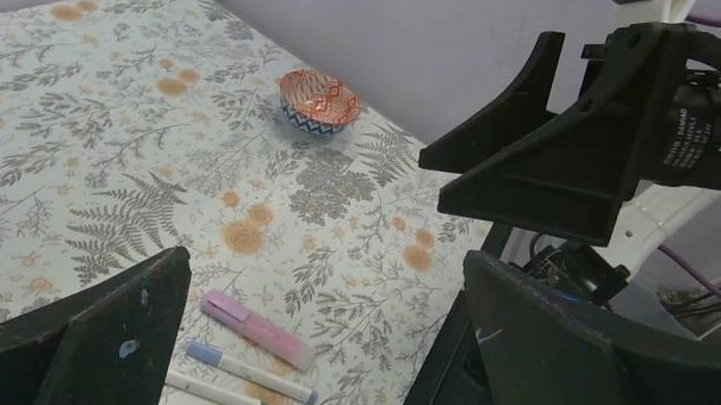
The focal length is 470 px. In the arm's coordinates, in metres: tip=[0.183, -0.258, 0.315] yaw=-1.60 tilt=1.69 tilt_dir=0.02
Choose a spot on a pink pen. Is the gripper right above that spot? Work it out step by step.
Pink pen: pixel (218, 305)
Going straight down, the gripper lands: below the picture
Offset right in the picture ≈ -0.010 m
Offset up in the picture ≈ 0.153 m
Picture right, in the arm's axes = (cos(yaw), sin(yaw)) = (cos(-1.60), sin(-1.60)) = (-0.029, -1.000)
Picture up, in the arm's axes = (-sin(yaw), cos(yaw)) = (1.000, -0.029)
Move = offset right * picture right + offset up * picture up = -0.010 * (-0.029, -1.000) + 0.153 * (1.000, -0.029) = (0.153, 0.006) m
New position = tip + move = (0.183, -0.258) + (0.153, 0.006) = (0.336, -0.252) m
Length of the move = sqrt(0.153^2 + 0.006^2) = 0.153 m
Lined up (within 0.02 m)? 0.153 >= 0.02, so no
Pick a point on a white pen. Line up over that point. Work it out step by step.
White pen: pixel (198, 350)
Going straight down, the gripper lands: below the picture
Offset right in the picture ≈ -0.018 m
Offset up in the picture ≈ 0.111 m
Picture right, in the arm's axes = (cos(yaw), sin(yaw)) = (cos(-1.60), sin(-1.60)) = (-0.029, -1.000)
Picture up, in the arm's axes = (-sin(yaw), cos(yaw)) = (1.000, -0.029)
Move = offset right * picture right + offset up * picture up = -0.018 * (-0.029, -1.000) + 0.111 * (1.000, -0.029) = (0.112, 0.015) m
New position = tip + move = (0.183, -0.258) + (0.112, 0.015) = (0.295, -0.243) m
Length of the move = sqrt(0.112^2 + 0.015^2) = 0.113 m
Lined up before the move (within 0.02 m)? 0.113 >= 0.02, so no
